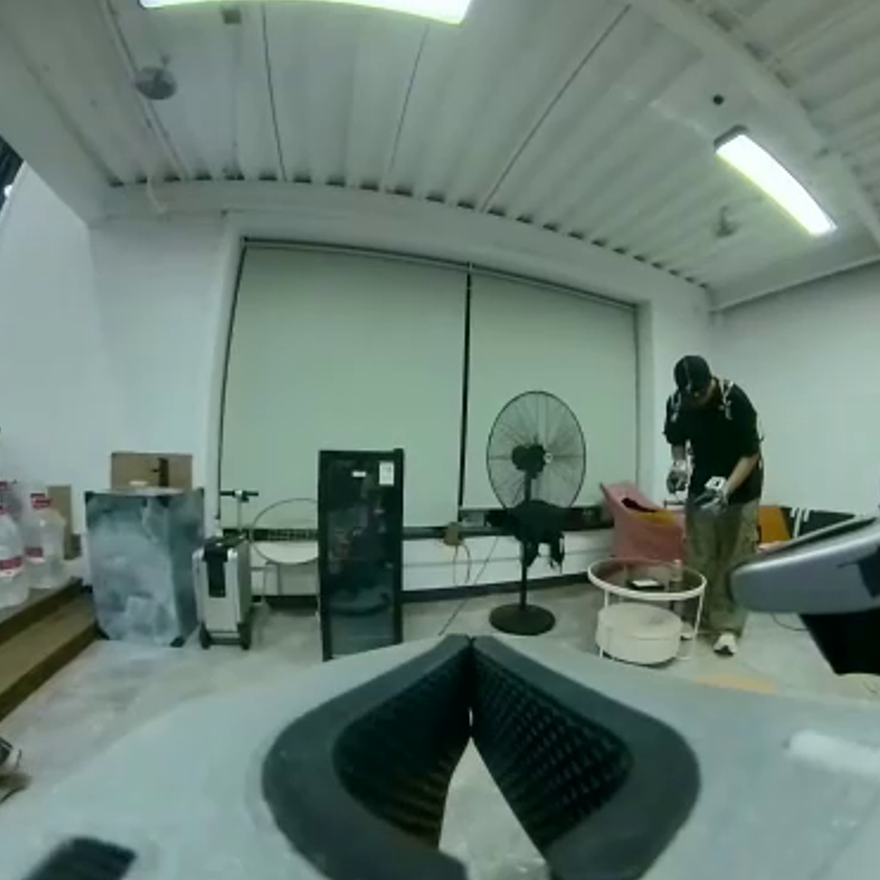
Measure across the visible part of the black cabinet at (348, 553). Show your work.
Actual size ≈ 38.9 cm
Opposite edges: (318, 553), (401, 554)
Apparent size = sqrt((401 - 318)^2 + (554 - 553)^2) = 83 px
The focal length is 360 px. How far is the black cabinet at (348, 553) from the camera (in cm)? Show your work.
Depth = focal length * actual size / apparent size = 360 * 38.9 / 83 = 168.7 cm
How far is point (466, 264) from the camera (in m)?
2.838
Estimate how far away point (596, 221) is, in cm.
259.8
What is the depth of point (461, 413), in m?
2.862
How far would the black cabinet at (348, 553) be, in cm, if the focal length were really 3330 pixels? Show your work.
Depth = focal length * actual size / apparent size = 3330 * 38.9 / 83 = 1560.7 cm
